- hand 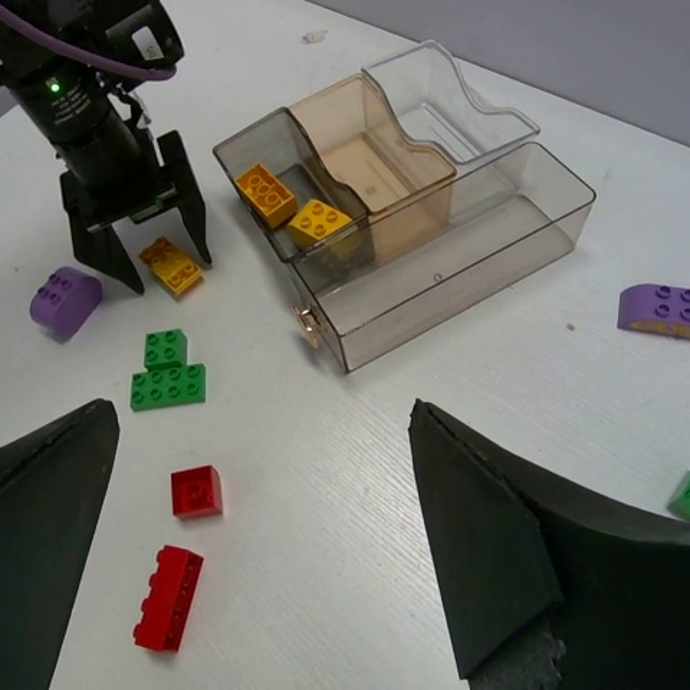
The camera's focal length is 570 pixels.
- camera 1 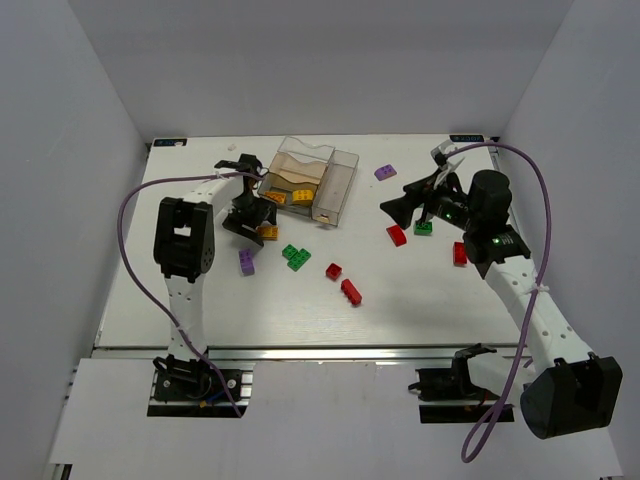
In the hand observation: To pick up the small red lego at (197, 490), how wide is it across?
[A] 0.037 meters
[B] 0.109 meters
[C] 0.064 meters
[A]
